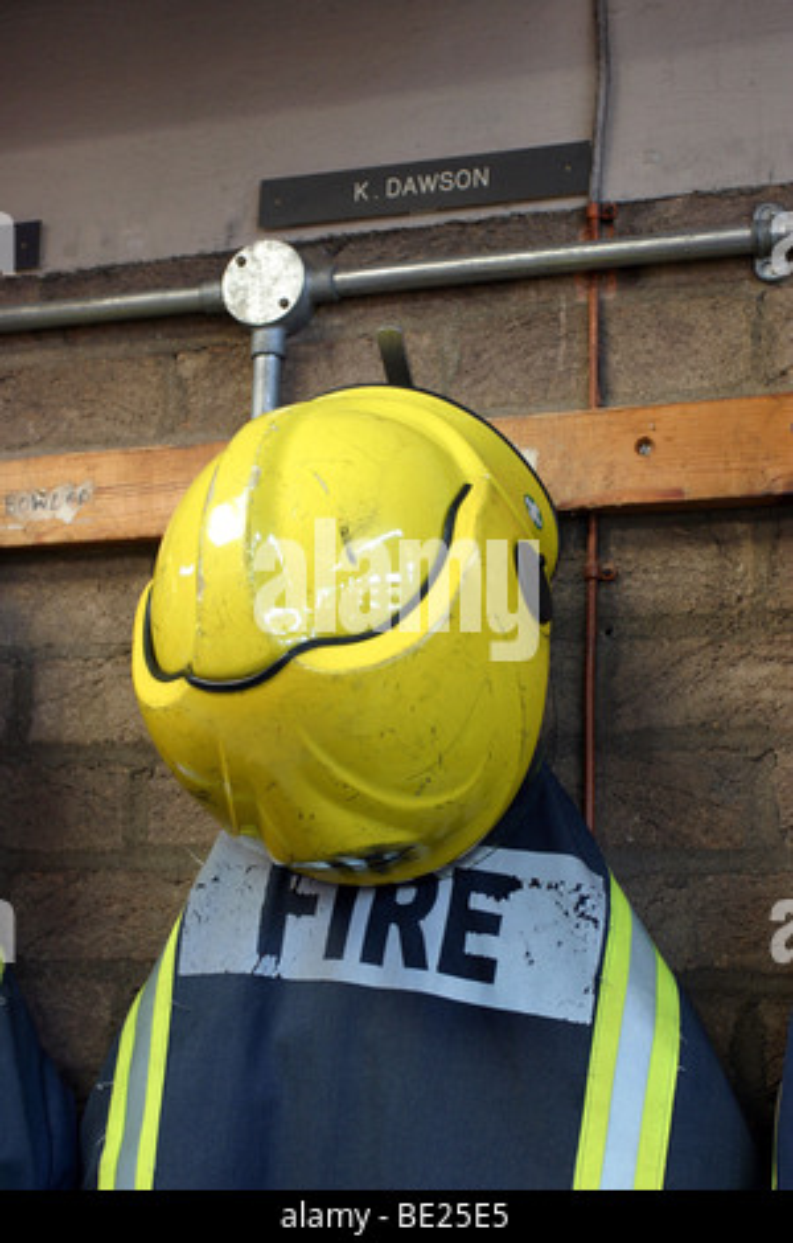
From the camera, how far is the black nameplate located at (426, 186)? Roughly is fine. 143 centimeters
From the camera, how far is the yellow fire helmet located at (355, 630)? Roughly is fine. 104 centimeters
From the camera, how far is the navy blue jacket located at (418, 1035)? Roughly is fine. 113 centimeters
